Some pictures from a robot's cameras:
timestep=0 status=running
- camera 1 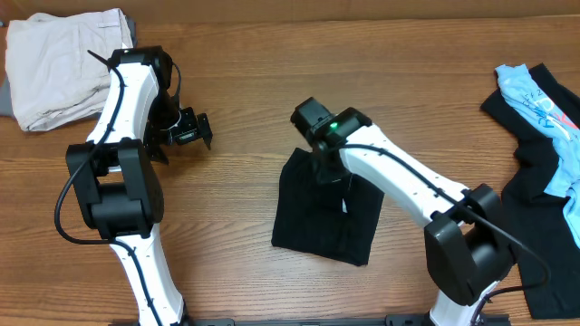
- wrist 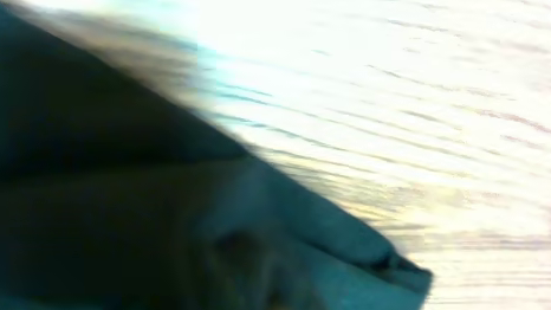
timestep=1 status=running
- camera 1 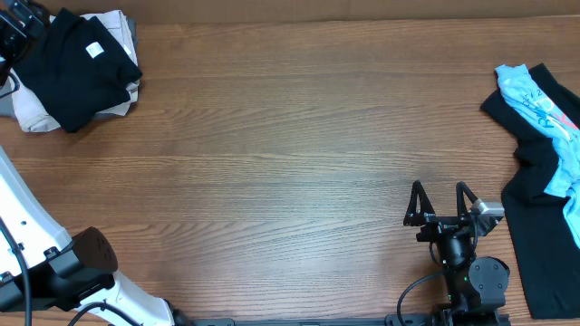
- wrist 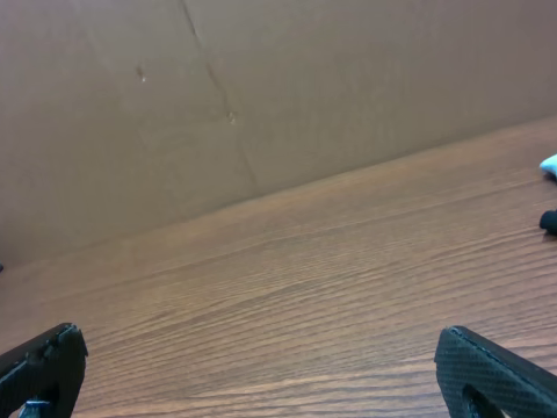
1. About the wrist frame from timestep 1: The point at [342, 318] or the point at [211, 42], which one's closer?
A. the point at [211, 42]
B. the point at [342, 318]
B. the point at [342, 318]
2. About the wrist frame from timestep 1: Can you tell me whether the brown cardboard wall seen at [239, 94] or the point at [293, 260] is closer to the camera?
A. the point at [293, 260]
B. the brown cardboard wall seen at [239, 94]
A. the point at [293, 260]
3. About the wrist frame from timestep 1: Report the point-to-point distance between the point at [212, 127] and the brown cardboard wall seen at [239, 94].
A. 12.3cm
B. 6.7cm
B. 6.7cm
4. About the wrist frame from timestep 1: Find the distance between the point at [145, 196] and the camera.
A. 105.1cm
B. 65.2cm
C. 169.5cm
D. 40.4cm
B. 65.2cm
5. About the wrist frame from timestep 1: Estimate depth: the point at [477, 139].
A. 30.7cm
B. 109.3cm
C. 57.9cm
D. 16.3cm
C. 57.9cm
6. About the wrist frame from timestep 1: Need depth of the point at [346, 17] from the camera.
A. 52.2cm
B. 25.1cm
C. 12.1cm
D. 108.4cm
A. 52.2cm
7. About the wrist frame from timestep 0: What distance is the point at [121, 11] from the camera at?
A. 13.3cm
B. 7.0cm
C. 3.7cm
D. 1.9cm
A. 13.3cm
